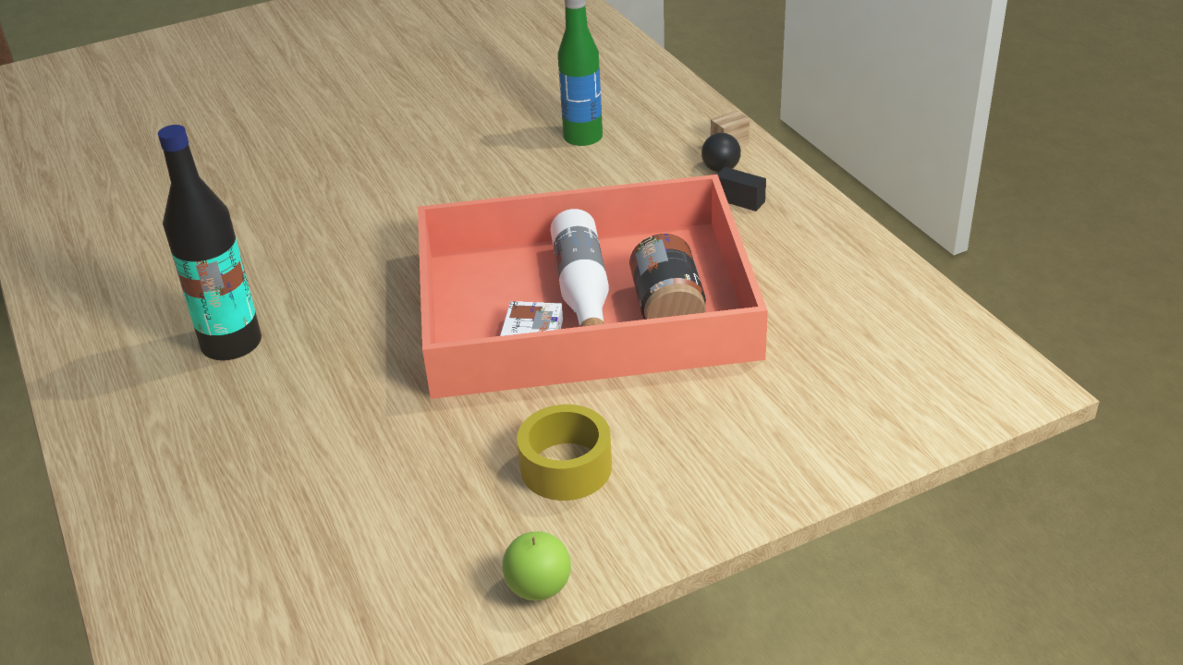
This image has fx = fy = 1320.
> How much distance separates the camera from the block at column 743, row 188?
I'd estimate 1.81 m.
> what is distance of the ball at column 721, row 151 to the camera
Maybe 1.86 m.
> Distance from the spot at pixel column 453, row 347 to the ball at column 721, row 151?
About 0.56 m apart.
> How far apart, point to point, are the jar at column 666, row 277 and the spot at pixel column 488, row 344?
Estimated: 0.23 m.
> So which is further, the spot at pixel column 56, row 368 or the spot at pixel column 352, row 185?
Looks like the spot at pixel column 352, row 185.
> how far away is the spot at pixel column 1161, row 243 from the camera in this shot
Approximately 3.17 m.
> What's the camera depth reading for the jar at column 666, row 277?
Close to 1.57 m.
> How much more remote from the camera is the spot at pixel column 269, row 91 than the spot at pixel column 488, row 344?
0.65 m farther.
